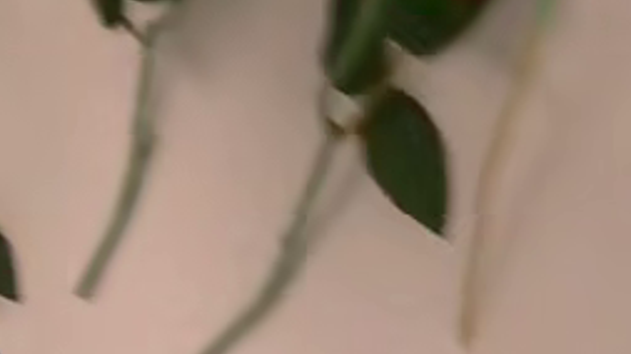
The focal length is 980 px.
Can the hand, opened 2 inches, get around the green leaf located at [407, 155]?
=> yep
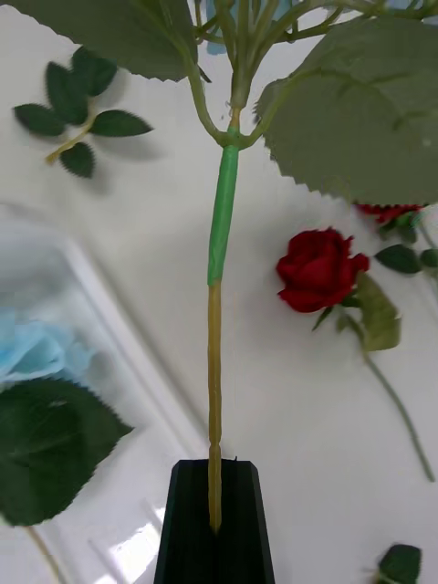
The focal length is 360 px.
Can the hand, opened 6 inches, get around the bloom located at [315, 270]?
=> yep
